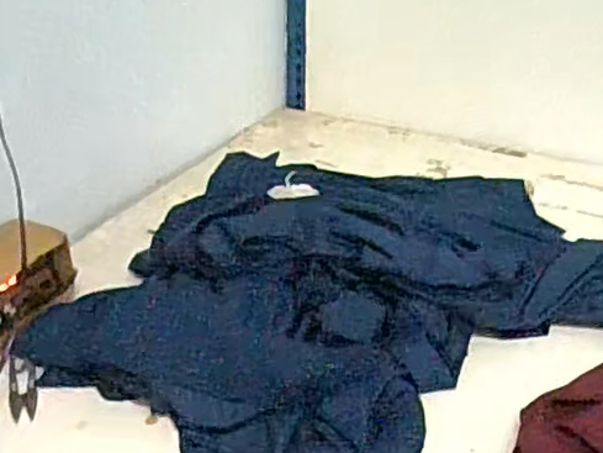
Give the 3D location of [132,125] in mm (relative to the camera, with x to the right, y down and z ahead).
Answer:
(-214, -128, 1013)

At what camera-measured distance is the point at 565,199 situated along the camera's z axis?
1.072 meters

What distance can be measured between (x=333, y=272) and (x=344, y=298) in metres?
0.032

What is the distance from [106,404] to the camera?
0.681m

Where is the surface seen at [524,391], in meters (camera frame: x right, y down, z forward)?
(0.209, 0.155, 0.697)

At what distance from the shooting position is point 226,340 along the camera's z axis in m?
0.706

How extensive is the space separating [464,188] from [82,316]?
1.751 feet

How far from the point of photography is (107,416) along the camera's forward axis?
67.1 centimetres

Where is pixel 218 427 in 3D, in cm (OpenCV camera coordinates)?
(-7.1, 17.2, 65.1)

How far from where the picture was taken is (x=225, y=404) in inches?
26.22

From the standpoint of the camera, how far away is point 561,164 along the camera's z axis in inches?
46.58

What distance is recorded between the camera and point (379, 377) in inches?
26.84

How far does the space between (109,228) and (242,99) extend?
0.343 metres

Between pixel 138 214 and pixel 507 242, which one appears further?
pixel 138 214

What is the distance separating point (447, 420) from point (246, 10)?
744 millimetres

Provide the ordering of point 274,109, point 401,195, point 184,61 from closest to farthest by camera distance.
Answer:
point 401,195 < point 184,61 < point 274,109

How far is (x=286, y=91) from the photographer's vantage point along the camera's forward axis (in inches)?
53.29

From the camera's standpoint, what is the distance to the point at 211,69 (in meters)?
1.128

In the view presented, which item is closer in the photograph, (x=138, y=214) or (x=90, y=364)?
(x=90, y=364)

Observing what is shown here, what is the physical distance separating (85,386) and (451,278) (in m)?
0.367

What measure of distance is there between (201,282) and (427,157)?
0.553m

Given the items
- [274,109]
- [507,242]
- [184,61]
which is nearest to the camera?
[507,242]
